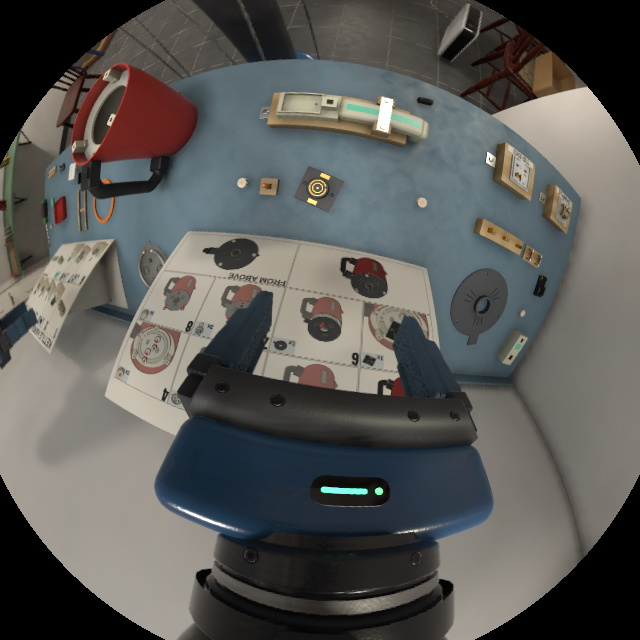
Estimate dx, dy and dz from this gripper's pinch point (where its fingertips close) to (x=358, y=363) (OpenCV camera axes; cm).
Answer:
(3.0, 4.8, 7.6)

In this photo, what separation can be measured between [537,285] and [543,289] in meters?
0.028

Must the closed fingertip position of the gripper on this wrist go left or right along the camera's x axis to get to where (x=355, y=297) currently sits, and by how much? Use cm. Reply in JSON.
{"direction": "right", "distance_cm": 3.4}

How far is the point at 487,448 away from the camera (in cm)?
26.9

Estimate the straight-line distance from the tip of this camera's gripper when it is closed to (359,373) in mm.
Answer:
96

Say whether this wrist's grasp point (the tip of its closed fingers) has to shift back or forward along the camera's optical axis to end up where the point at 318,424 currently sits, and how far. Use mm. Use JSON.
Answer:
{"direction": "back", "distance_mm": 99}

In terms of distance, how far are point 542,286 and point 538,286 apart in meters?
0.026

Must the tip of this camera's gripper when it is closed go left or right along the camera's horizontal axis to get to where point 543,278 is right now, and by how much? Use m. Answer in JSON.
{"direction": "right", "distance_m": 0.495}

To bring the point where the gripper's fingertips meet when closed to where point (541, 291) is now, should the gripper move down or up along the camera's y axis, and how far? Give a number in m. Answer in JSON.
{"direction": "up", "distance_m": 0.066}

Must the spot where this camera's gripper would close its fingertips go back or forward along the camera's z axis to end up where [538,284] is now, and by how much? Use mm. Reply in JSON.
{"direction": "forward", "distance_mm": 142}

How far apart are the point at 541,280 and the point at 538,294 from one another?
0.033 metres

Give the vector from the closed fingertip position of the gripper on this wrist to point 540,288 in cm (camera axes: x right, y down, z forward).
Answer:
(49.5, -7.3, 14.8)

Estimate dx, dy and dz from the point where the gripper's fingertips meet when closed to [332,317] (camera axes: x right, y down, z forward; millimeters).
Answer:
(3, -3, 101)

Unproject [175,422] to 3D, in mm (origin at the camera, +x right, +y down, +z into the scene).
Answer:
(-153, 109, 173)

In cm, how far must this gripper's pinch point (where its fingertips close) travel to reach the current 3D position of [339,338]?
9.2

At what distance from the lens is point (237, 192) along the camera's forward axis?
282 mm

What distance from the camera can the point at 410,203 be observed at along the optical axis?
0.274 meters

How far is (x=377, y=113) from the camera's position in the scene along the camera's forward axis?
0.585 feet

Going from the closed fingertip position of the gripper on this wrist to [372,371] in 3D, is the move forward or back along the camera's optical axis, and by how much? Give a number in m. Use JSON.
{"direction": "forward", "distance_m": 0.073}

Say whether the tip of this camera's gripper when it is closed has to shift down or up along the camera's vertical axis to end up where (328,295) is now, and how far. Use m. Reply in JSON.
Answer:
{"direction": "up", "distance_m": 0.031}
